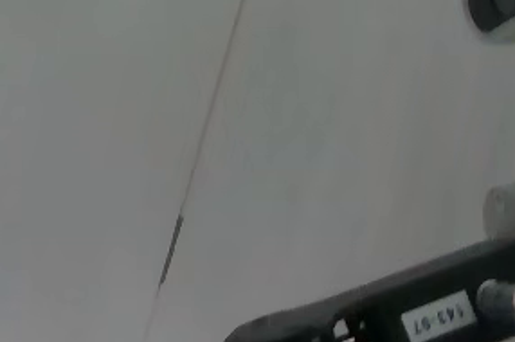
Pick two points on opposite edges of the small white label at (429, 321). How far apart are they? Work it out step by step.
Actual size: about 2.8 cm
Edge pixels: (405, 331), (470, 305)
Size in pixels = sqrt((470 - 405)^2 + (331 - 305)^2) = 70 px
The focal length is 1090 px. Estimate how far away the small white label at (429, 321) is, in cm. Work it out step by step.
Depth = focal length * actual size / size in pixels = 1090 * 2.8 / 70 = 43.6 cm
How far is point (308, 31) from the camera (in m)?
0.72
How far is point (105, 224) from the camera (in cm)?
58.2
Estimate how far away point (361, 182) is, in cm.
87.0
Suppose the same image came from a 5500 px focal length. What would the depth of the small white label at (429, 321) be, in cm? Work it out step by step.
Depth = focal length * actual size / size in pixels = 5500 * 2.8 / 70 = 220.0 cm
